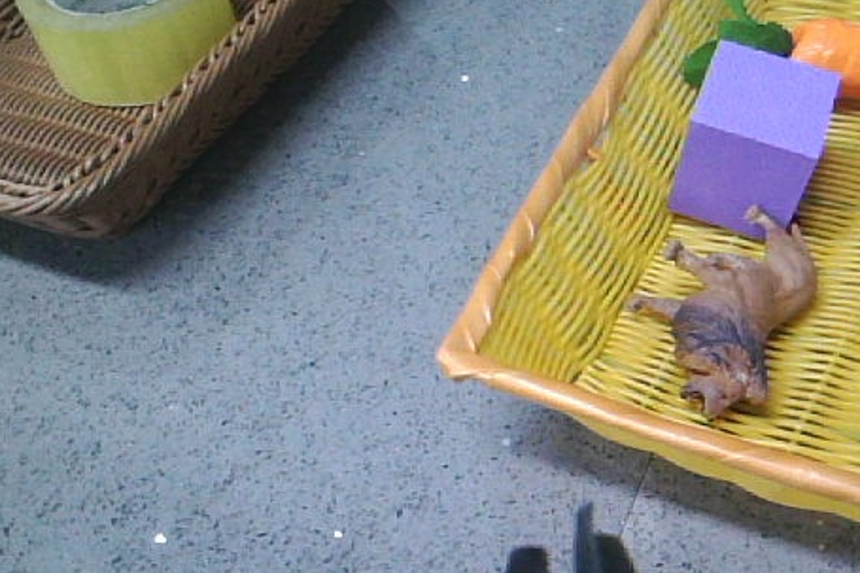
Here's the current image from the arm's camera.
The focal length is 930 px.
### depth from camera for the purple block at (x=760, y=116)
0.418 m

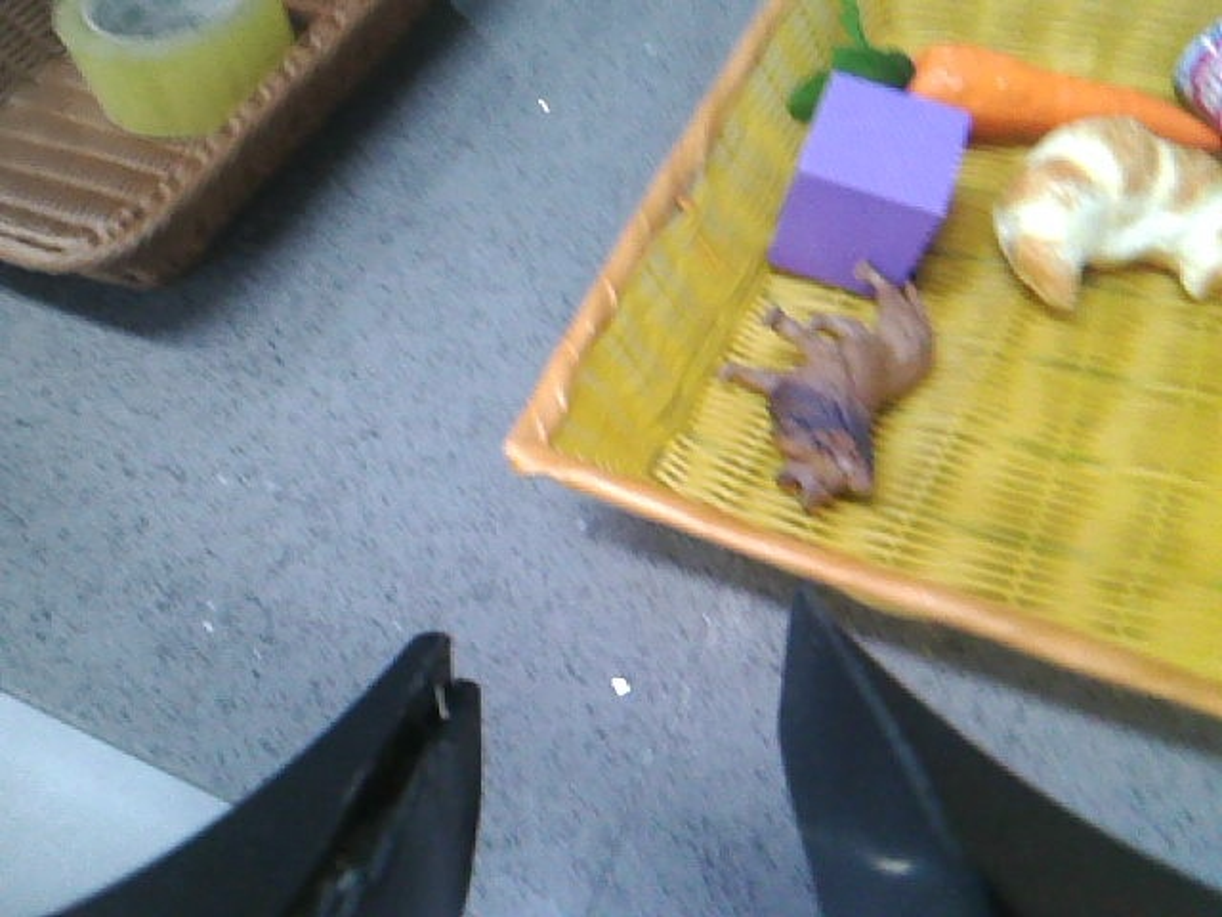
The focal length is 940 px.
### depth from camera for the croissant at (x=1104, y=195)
0.382 m

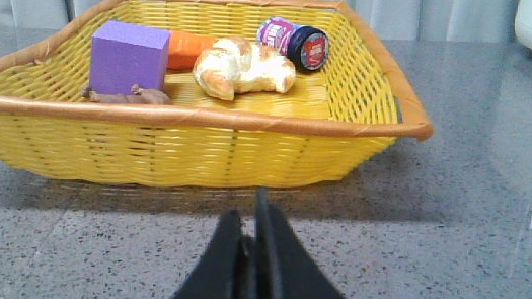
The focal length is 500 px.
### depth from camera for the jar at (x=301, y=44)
0.524 m

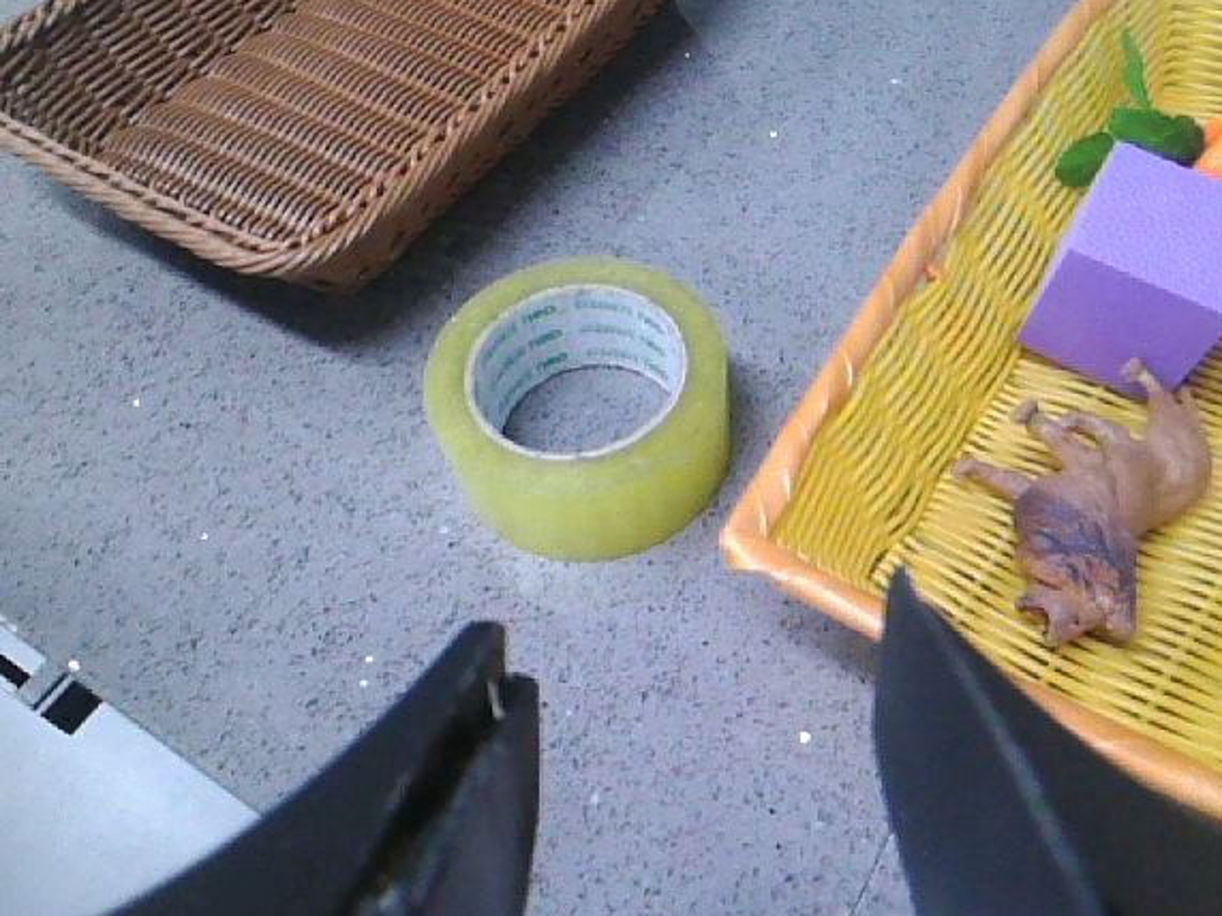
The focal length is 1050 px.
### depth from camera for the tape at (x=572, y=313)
0.420 m

